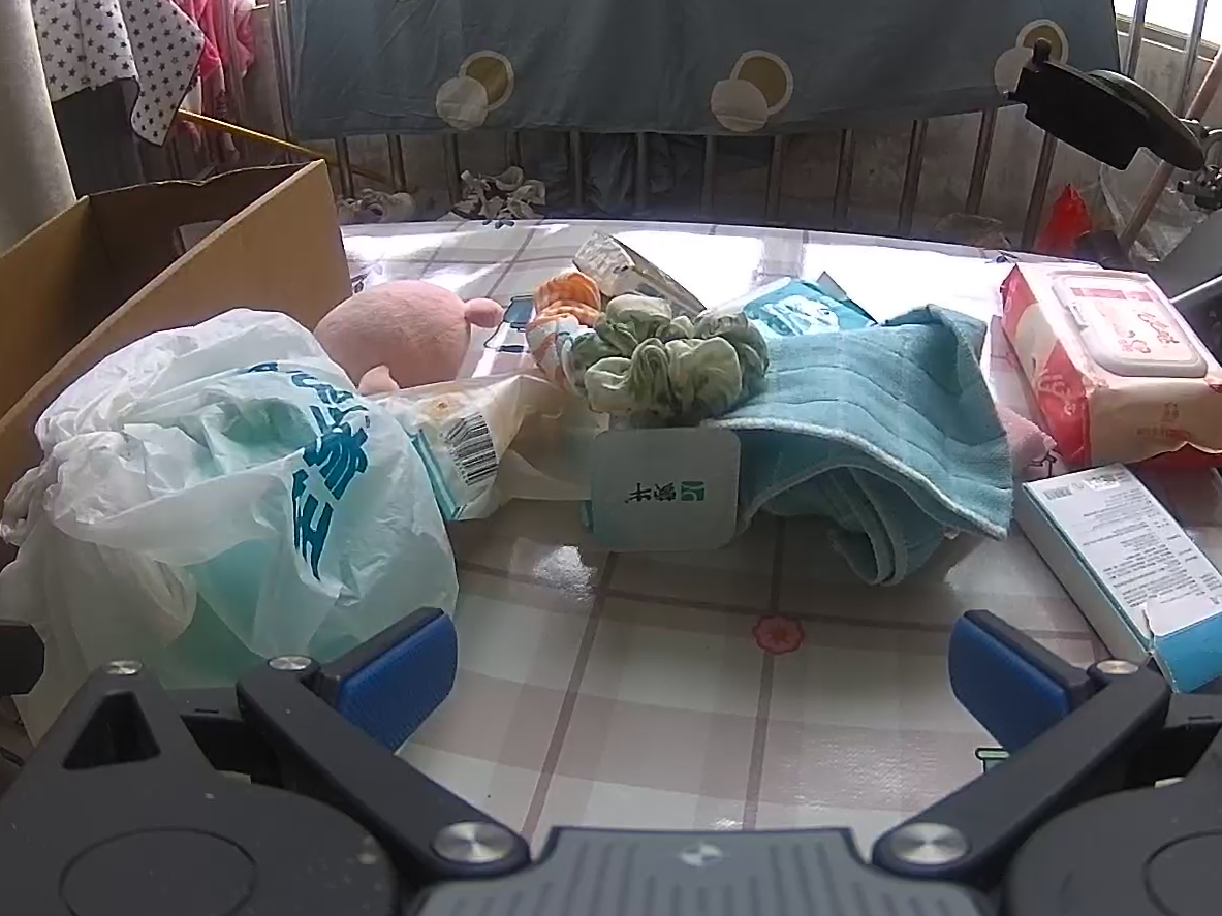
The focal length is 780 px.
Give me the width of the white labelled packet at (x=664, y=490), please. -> 64 millimeters
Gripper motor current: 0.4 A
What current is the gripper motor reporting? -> The gripper motor is reporting 0.4 A.
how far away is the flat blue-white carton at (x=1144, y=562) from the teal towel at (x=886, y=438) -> 145 millimeters
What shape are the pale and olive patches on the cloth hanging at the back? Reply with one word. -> Round
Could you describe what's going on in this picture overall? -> A gripper with blue pads is facing a cluttered surface with a checked covering. On it are a plastic bag, a soft pink object, scrunchies, a folded blue cloth and several packages. Behind it are metal bars with a hanging cloth decorated with circles.
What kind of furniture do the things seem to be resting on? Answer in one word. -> Table
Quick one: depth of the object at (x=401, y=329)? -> 376 millimeters
